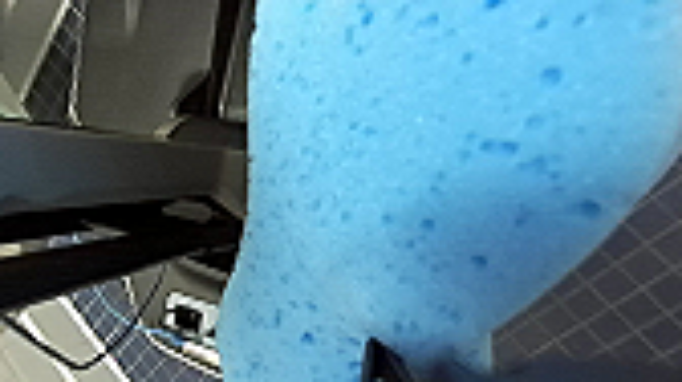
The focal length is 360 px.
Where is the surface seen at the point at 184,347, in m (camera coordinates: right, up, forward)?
(-0.182, -0.190, 0.438)

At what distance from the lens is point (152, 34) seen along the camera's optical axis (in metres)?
0.44

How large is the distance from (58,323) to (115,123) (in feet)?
3.06

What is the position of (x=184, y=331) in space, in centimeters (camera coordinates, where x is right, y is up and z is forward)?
(-18.2, -17.0, 43.9)

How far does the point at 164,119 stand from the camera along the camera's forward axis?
0.43 meters

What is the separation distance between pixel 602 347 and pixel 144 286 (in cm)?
68.5

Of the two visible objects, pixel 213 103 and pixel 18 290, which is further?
pixel 213 103

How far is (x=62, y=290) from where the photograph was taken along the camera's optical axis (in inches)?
6.19

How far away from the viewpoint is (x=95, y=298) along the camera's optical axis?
992 mm

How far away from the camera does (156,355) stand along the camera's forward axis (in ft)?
3.07

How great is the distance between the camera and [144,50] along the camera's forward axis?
441mm

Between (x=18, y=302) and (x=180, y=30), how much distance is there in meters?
0.38

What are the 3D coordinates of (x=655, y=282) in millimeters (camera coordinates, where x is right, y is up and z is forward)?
(457, -124, 495)

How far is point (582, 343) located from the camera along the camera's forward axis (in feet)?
1.83

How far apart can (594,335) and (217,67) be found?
26.72 inches

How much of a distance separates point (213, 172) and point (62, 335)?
3.824 feet

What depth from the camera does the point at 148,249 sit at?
0.653 ft

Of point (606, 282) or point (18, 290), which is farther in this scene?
point (606, 282)

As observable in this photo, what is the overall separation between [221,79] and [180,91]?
53 millimetres

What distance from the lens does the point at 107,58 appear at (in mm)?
460
